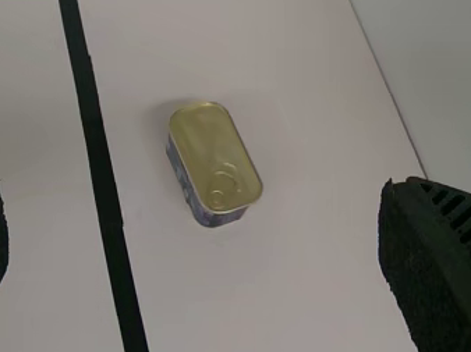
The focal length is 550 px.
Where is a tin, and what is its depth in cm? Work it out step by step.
Position in the image: (216, 160)
Edges: (184, 106), (236, 218)
Apparent span = sqrt((236 - 184)^2 + (218 - 106)^2) = 123 px
Actual span: about 10.6 cm
Depth = focal length * actual span / apparent span = 550 * 10.6 / 123 = 47.4 cm
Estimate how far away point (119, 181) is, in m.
0.48
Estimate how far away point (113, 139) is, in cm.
49.9
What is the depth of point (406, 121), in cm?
57.2
